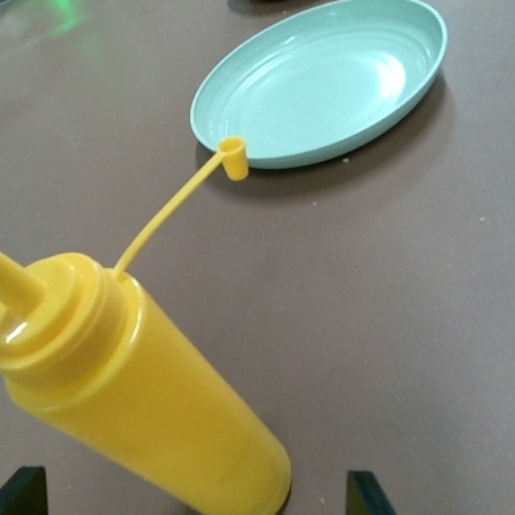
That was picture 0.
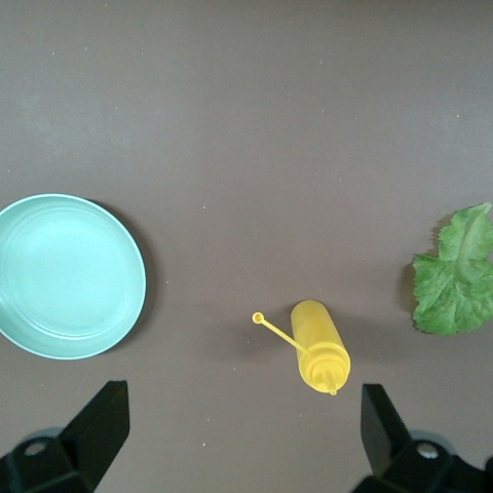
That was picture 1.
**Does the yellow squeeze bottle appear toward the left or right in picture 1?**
Right.

